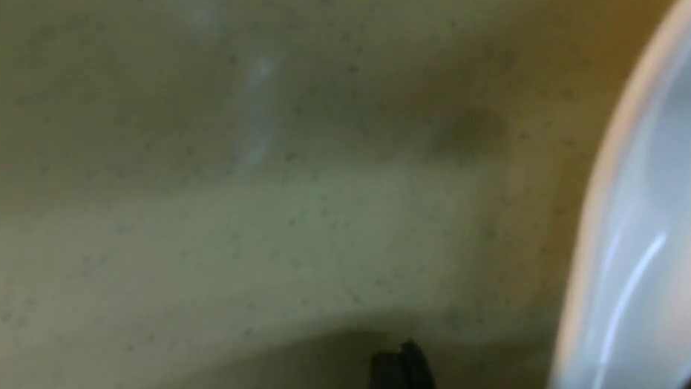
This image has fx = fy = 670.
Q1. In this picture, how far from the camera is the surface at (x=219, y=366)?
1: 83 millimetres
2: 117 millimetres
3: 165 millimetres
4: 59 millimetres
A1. 2: 117 millimetres

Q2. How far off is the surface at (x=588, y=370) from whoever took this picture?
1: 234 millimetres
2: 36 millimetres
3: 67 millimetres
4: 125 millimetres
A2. 4: 125 millimetres

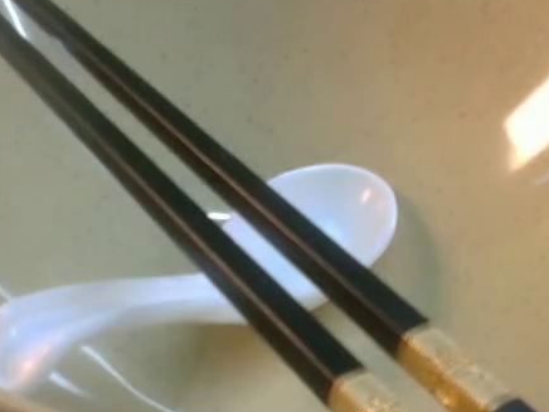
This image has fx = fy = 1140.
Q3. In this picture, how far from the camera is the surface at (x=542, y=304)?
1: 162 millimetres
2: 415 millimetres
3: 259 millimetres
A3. 3: 259 millimetres

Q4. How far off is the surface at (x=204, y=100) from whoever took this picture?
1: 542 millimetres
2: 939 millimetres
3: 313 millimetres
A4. 3: 313 millimetres

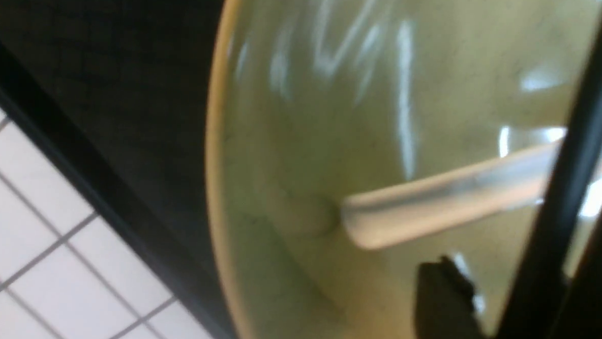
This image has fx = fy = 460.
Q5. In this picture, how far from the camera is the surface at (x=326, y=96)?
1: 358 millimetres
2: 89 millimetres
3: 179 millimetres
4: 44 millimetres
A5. 3: 179 millimetres

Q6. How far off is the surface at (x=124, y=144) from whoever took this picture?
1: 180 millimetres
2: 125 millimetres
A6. 1: 180 millimetres

